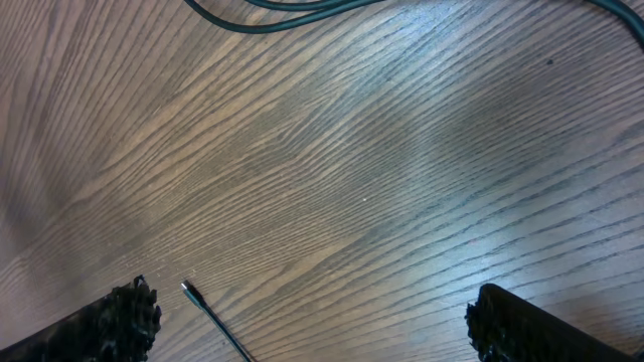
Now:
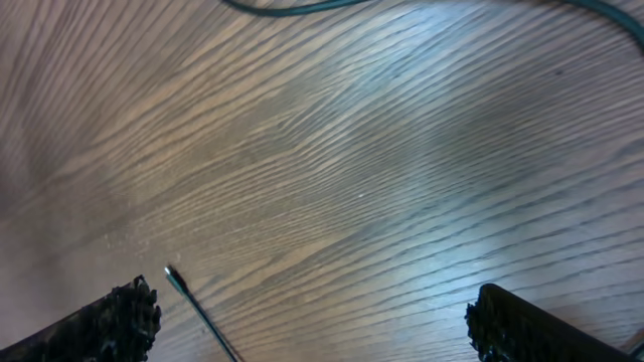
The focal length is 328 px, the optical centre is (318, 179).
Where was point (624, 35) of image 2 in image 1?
[612, 19]
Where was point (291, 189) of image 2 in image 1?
[296, 198]
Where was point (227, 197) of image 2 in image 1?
[236, 210]
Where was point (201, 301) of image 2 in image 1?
[219, 313]
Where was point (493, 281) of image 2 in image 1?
[502, 276]
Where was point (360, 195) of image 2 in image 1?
[364, 199]
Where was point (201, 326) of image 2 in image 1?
[221, 338]
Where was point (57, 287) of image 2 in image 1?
hidden
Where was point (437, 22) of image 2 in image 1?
[423, 23]
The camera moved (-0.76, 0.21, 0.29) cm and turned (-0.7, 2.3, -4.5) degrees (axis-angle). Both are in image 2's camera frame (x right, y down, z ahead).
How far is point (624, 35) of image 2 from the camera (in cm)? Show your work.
Same point in image 1: (612, 19)
Lens distortion: small
Without the rotation = (612, 19) rotated by (0.7, -2.3, 4.5) degrees = (602, 42)
Parallax in x = 602 - 624 = -22 px
Pixels from centre = 602 - 318 = 284 px
Depth = (focal length × move right - pixels from centre × move ahead) / parallax = (328 × (-0.76) - 284 × 0.29) / (-22) = (-249.28 - 82.36) / (-22) = -331.64 / (-22) = 15.1 cm
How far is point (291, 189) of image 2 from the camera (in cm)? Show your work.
Same point in image 1: (296, 198)
Lens distortion: small
Without the rotation = (296, 198) rotated by (0.7, -2.3, 4.5) degrees = (281, 192)
Parallax in x = 281 - 291 = -10 px
Pixels from centre = 281 - 318 = -37 px
Depth = (focal length × move right - pixels from centre × move ahead) / parallax = (328 × (-0.76) - (-37) × 0.29) / (-10) = (-249.28 - (-10.73)) / (-10) = -238.55 / (-10) = 23.9 cm
